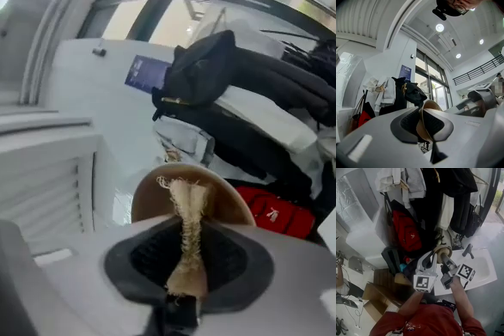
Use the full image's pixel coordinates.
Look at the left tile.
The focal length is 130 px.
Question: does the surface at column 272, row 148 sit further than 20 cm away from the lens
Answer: Yes.

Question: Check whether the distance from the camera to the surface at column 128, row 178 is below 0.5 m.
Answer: No.

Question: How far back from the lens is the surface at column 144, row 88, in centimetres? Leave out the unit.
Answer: 104.4

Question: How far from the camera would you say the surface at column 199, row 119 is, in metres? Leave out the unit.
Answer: 0.576

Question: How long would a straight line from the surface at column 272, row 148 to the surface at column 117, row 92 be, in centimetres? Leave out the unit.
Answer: 144.1

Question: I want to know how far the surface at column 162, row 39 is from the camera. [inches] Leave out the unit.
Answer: 47.6

